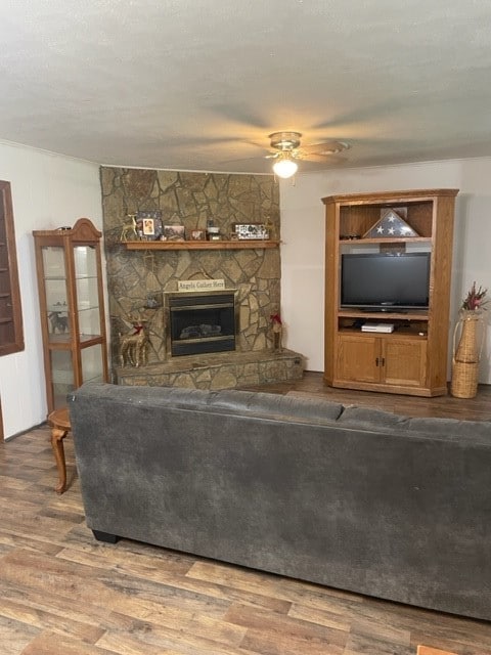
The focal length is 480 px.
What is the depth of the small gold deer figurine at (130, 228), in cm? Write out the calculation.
Endpoints: (129, 214), (129, 241)
Actual size ~ 28.8 cm
Size in the image = 241 - 214 = 27 px
Distance from the camera = focal length * actual size / size in the image = 480 * 28.8 / 27 = 512.0 cm
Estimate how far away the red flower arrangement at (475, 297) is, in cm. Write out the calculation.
Endpoints: (480, 285), (466, 311)
Actual size ~ 30.1 cm
Size in the image = sqrt((480 - 466)**2 + (311 - 285)**2) = 30 px
Distance from the camera = focal length * actual size / size in the image = 480 * 30.1 / 30 = 481.6 cm
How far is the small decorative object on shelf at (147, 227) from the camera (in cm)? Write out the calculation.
Endpoints: (149, 211), (149, 240)
Actual size ~ 31.7 cm
Size in the image = 240 - 211 = 29 px
Distance from the camera = focal length * actual size / size in the image = 480 * 31.7 / 29 = 524.7 cm
